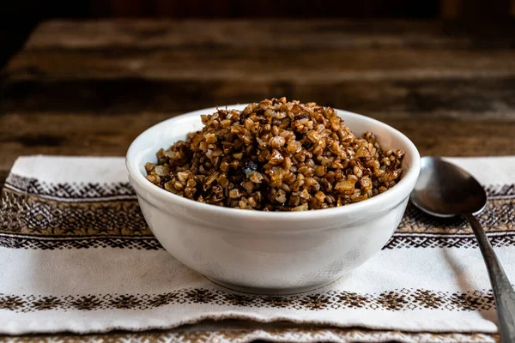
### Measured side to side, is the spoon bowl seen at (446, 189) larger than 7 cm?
No.

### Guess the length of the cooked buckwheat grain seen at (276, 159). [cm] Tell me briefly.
12.6 cm end to end.

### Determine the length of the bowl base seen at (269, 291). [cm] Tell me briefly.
Around 6.9 cm, longest side.

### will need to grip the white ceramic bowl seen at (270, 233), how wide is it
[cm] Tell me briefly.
My estimate is 12.4 cm.

